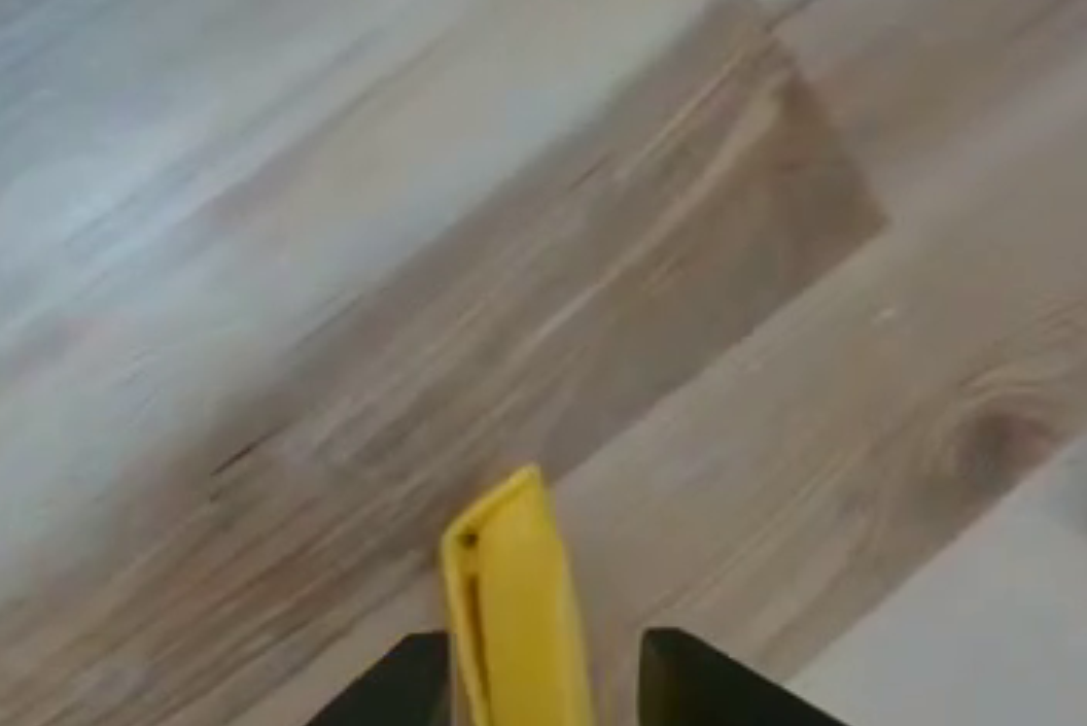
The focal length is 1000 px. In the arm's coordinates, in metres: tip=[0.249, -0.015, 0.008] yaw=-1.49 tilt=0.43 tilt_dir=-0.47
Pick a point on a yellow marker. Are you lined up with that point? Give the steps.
Yellow marker: at (507, 579)
Where the gripper would land: (521, 664)
Gap right in the picture ≈ -0.002 m
Gap up in the picture ≈ 0.010 m
Picture right, in the arm's axes = (cos(yaw), sin(yaw)) = (cos(-1.49), sin(-1.49)) = (0.081, -0.997)
Picture up, in the arm's axes = (-sin(yaw), cos(yaw)) = (0.997, 0.081)
Move = gap right × picture right + gap up × picture up = -0.002 × (0.081, -0.997) + 0.010 × (0.997, 0.081) = (0.010, 0.003) m
Goal = tip + move = (0.249, -0.015) + (0.010, 0.003) = (0.259, -0.012) m
Distance to move = √(0.010² + 0.003²) = 0.010 m
Lined up (within 0.02 m)? 0.010 < 0.02, so yes
